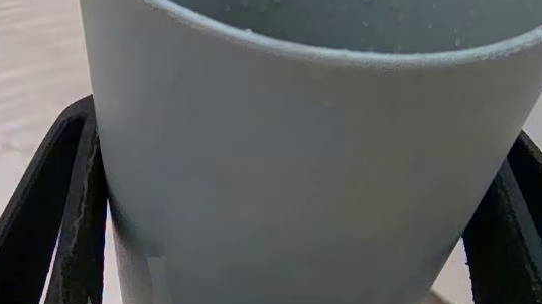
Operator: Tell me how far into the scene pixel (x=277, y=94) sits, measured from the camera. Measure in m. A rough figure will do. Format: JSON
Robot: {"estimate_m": 0.07}
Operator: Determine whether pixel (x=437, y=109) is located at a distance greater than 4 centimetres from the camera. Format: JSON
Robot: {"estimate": true}
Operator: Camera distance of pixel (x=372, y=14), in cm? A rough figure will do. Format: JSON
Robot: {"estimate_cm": 13}
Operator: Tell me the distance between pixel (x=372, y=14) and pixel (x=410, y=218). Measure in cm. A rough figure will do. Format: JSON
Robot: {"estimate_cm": 6}
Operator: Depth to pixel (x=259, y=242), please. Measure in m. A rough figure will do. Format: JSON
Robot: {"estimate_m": 0.09}
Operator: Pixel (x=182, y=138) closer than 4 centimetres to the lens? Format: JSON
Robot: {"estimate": false}
